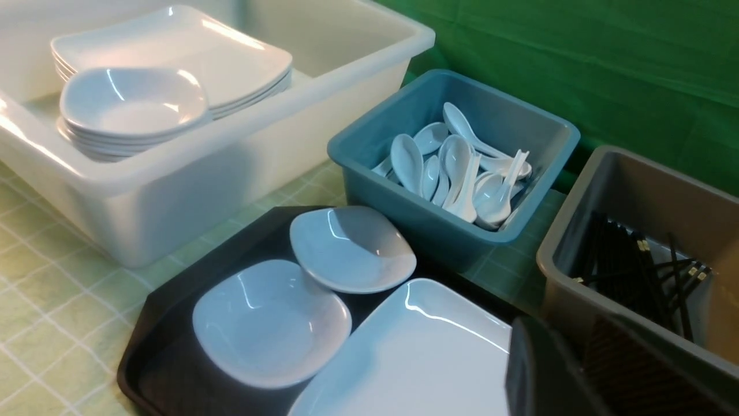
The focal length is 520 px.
[request] By how much does the camera's distance to the point at (306, 288) exceed its distance to the point at (315, 389)? Use inches. Tell me briefly.
[reply] Depth difference is 3.1 inches.
[request] Distance to the point at (483, 211) exceeds distance to the point at (78, 100) by how much? Use inches. Tell me briefly.
[reply] Looks like 6.2 inches.
[request] In three-dimensional space, how far apart are the point at (277, 101) and the point at (332, 97)? Use inches. Tell me briefly.
[reply] Looks like 3.4 inches.
[request] From the point at (315, 389), how far is the point at (306, 288)? Use inches. Tell me briefly.
[reply] Somewhere around 4.3 inches.
[request] Depth to the point at (277, 101), please. Use inches. Tell me briefly.
[reply] 20.0 inches or so.
